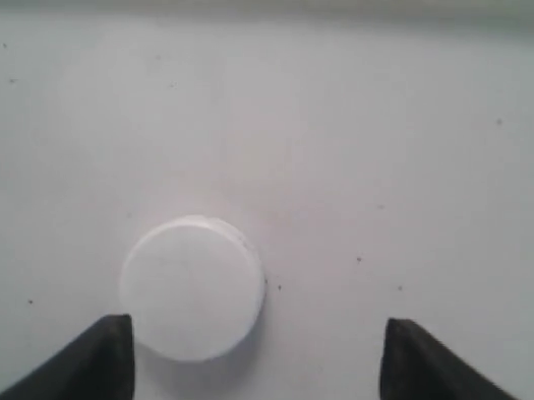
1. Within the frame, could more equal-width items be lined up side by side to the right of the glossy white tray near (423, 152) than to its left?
no
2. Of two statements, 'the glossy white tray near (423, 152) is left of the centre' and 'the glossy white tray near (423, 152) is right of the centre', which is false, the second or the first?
the first
